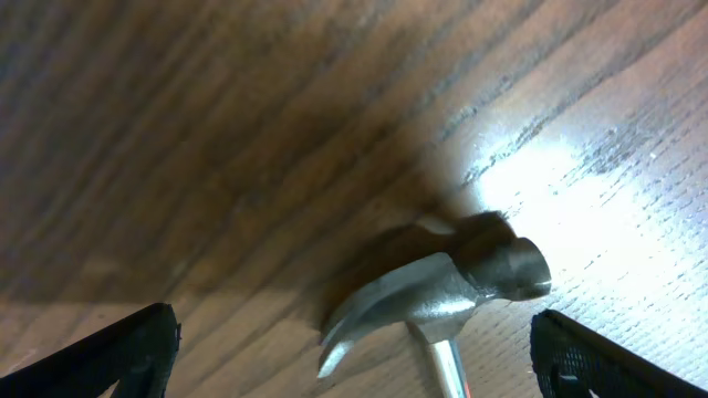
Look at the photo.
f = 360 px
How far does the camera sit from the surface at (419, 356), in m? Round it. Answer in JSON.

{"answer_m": 0.12}

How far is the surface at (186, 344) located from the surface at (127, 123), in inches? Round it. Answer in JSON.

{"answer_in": 3}

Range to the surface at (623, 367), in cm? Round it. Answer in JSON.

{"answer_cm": 6}

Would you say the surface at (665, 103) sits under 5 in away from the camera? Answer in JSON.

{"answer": true}

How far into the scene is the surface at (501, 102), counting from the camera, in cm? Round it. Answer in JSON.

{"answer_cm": 9}

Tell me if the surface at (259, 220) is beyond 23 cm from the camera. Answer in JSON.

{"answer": false}

